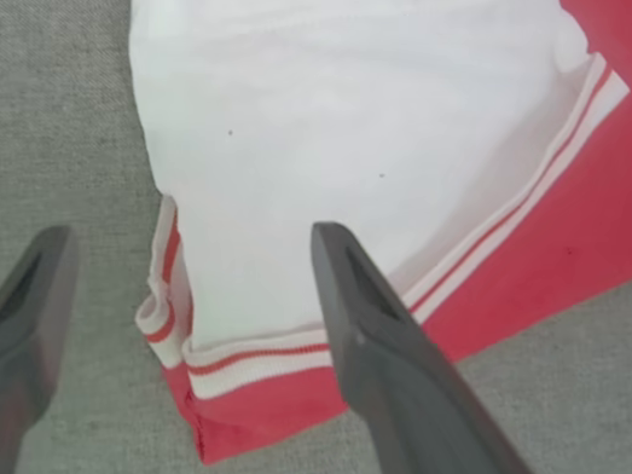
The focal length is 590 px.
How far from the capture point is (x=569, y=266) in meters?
0.201

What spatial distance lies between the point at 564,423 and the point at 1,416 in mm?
194

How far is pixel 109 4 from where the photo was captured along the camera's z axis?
17.2cm

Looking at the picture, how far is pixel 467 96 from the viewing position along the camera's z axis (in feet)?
0.628

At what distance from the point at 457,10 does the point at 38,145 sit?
13.9 cm

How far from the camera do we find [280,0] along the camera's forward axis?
0.179 metres

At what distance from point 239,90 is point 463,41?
74 millimetres

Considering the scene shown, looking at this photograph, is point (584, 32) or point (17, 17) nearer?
point (17, 17)

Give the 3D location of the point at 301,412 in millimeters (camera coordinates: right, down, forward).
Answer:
(-5, 48, 176)

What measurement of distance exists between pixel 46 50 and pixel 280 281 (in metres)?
0.099

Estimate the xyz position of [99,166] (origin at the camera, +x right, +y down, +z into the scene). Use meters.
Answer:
(-0.064, -0.020, 0.170)

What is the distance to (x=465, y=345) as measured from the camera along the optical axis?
0.190 m

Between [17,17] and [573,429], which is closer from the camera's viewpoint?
[17,17]

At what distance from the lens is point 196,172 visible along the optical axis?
0.171 metres

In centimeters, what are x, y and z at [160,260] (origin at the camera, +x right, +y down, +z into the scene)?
(-4.4, 0.7, 16.8)

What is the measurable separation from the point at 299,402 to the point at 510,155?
3.79 inches

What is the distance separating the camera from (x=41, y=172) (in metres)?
0.165

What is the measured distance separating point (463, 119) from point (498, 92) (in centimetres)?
1.5

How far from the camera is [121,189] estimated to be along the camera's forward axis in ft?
0.565

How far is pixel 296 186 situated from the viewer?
177mm
